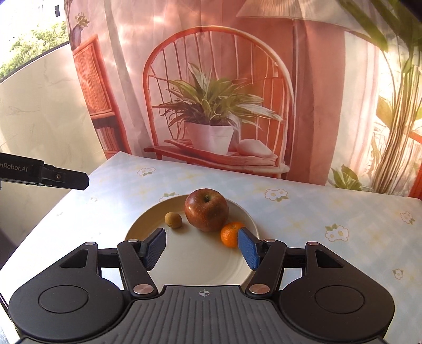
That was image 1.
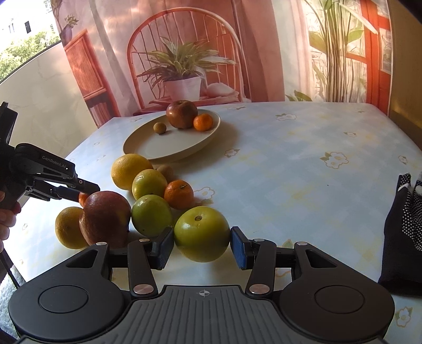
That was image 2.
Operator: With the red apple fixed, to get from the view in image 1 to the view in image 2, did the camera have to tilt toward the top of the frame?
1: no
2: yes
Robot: 1
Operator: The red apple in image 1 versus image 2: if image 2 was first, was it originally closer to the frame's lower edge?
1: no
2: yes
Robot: 1
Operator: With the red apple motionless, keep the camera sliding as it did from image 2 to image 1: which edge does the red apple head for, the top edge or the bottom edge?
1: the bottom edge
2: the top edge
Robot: 1
